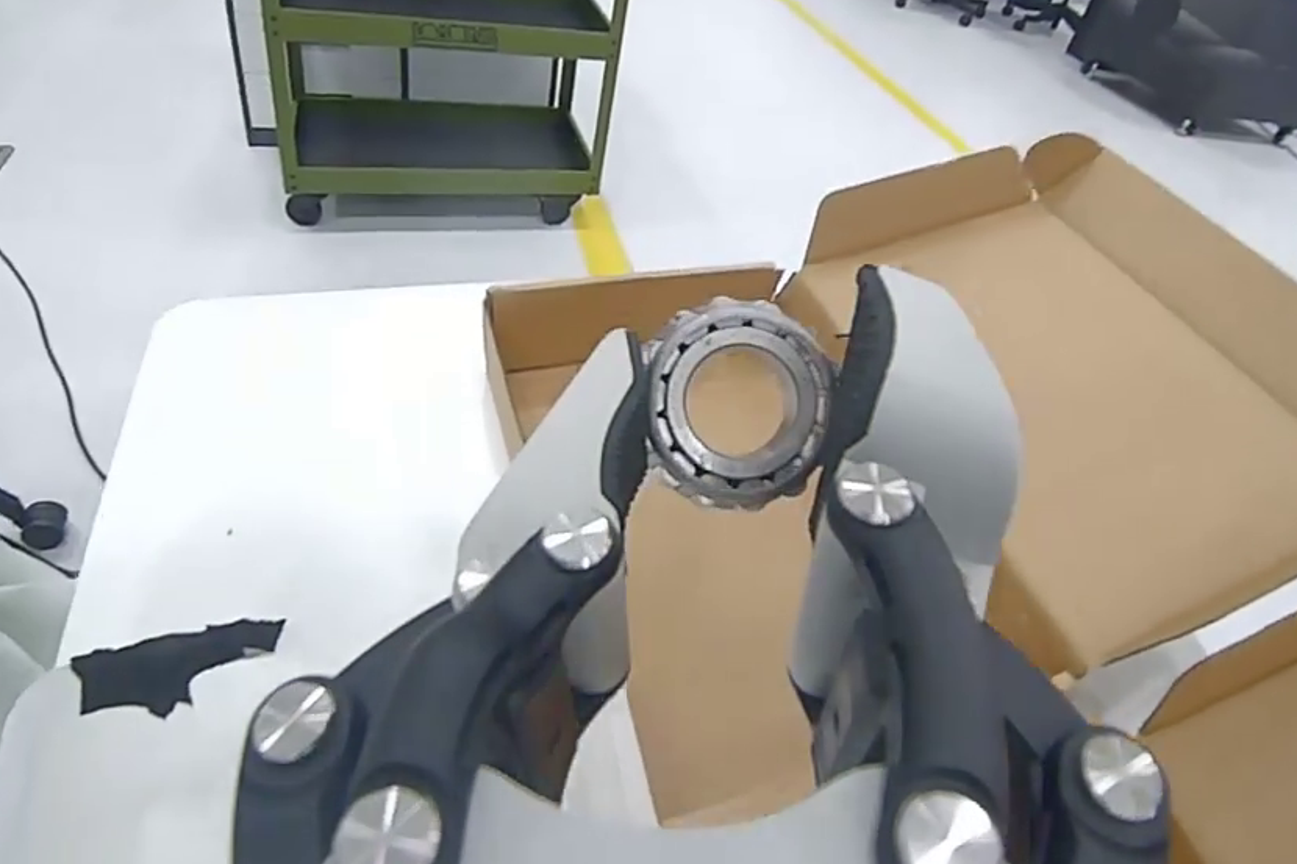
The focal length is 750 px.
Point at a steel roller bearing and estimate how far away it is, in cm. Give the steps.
Location: (688, 344)
Endpoints: (739, 300), (739, 508)
Size in pixels = 508 - 300 = 208 px
True size: about 3.3 cm
Distance = focal length * true size / size in pixels = 750 * 3.3 / 208 = 11.9 cm
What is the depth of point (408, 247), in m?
1.480
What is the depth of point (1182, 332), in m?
0.454
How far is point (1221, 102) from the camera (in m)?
2.539
